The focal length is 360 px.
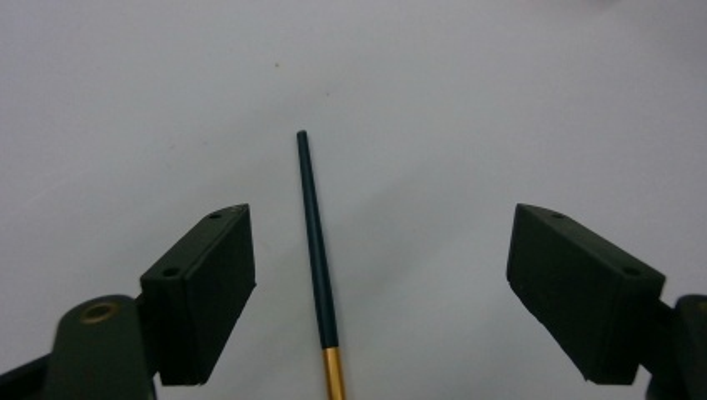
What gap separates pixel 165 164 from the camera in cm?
18.5

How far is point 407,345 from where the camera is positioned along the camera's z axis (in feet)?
0.497

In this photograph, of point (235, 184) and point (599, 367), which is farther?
point (235, 184)

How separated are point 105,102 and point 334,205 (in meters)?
0.143

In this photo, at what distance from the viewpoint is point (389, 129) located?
7.56 inches

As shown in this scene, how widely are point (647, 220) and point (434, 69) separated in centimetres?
13.2

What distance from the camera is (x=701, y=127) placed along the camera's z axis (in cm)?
19.0

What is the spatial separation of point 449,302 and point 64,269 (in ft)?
0.574

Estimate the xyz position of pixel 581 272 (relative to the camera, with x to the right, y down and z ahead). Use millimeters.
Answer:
(48, 15, 75)

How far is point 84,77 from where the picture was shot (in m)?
0.206

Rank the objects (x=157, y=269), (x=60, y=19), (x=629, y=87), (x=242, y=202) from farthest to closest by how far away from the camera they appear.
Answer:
(x=60, y=19)
(x=629, y=87)
(x=242, y=202)
(x=157, y=269)

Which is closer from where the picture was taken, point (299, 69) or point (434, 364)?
point (434, 364)

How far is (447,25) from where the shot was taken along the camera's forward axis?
0.220m

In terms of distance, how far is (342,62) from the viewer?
0.687 feet

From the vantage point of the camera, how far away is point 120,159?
186 millimetres

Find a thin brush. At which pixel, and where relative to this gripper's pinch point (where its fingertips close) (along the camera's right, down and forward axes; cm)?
(314,242), offset (-2.8, 1.2, 5.3)

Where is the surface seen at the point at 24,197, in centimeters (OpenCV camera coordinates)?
(-16.3, -0.1, 17.8)

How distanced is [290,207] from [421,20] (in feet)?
0.467
